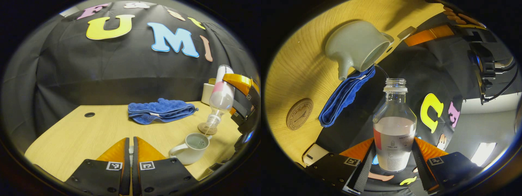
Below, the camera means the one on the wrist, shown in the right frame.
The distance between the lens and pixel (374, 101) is 20 inches.
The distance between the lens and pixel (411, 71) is 23 inches.
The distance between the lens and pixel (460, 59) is 23 inches.
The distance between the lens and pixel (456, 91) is 29 inches.
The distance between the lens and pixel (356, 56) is 3 inches.
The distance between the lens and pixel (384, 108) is 4 inches.
